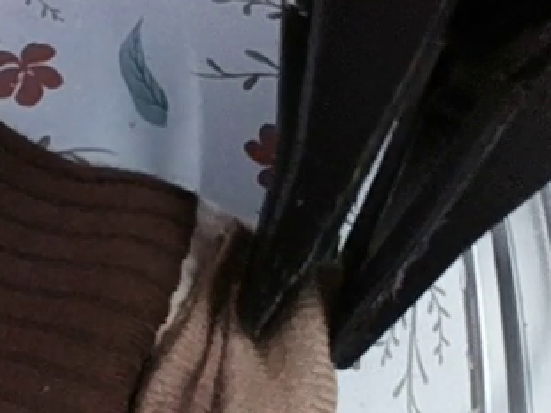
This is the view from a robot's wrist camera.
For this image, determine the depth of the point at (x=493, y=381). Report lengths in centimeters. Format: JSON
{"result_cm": 14.7}
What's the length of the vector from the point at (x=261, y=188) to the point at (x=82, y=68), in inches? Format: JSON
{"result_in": 2.0}
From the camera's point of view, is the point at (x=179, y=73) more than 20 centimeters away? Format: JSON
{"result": false}
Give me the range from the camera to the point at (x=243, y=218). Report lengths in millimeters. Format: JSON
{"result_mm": 132}
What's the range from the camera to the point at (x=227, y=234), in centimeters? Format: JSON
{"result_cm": 12.0}
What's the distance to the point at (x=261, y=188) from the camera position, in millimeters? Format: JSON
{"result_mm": 139}
